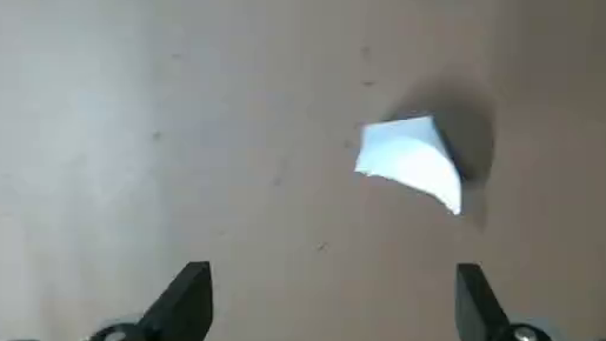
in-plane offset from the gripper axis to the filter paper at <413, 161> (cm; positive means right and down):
4.0, -1.0
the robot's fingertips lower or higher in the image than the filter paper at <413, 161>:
lower
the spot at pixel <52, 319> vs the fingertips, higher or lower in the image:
lower
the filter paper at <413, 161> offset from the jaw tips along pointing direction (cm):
12.5
